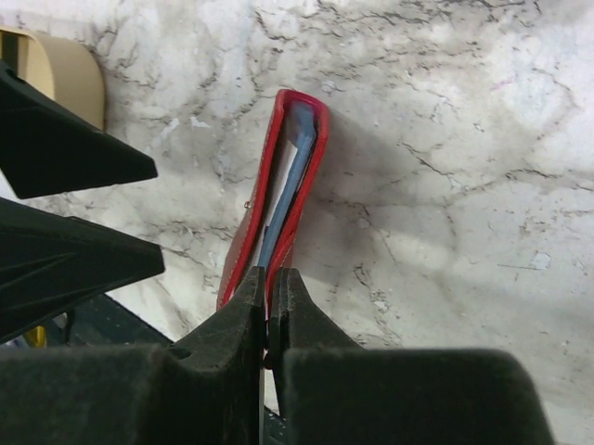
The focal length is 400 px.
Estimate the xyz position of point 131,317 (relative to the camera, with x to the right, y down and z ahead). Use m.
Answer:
(-0.145, 0.083, 0.349)

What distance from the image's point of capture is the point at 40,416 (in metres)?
0.030

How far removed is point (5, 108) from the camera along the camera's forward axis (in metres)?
0.185

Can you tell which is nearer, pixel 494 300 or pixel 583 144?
pixel 583 144

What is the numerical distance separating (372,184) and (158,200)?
171 mm

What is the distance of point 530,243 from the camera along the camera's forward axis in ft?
0.568

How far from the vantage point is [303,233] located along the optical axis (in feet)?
0.774

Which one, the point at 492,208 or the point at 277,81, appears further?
the point at 277,81

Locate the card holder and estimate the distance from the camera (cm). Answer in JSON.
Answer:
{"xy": [278, 191], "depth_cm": 16.6}

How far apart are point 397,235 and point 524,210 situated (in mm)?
58

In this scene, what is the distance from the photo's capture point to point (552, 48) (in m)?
0.157

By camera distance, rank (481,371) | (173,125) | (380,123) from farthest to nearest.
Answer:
1. (173,125)
2. (380,123)
3. (481,371)

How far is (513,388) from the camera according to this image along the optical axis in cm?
3.2

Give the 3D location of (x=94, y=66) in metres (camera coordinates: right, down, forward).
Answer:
(-0.154, -0.118, 0.301)

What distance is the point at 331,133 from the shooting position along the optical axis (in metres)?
0.214

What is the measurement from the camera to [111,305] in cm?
36.3

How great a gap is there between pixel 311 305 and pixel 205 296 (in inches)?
8.08

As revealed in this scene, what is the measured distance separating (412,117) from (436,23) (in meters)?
0.041
